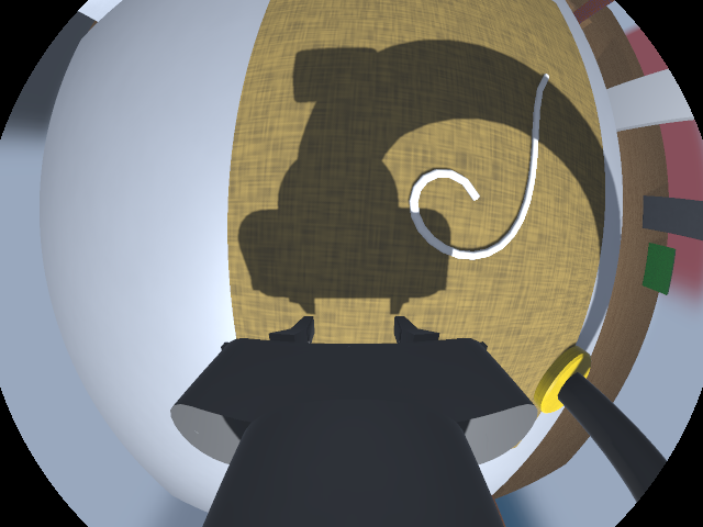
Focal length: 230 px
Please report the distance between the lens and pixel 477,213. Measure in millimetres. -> I'd say 143 millimetres.
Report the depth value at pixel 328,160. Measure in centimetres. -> Maybe 13.7 centimetres.
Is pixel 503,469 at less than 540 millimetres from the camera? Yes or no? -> yes
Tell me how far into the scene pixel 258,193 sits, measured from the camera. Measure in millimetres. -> That's 142 millimetres.
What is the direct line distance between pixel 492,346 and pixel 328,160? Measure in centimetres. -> About 19.4 centimetres apart.
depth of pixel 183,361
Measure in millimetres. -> I'd say 176 millimetres.
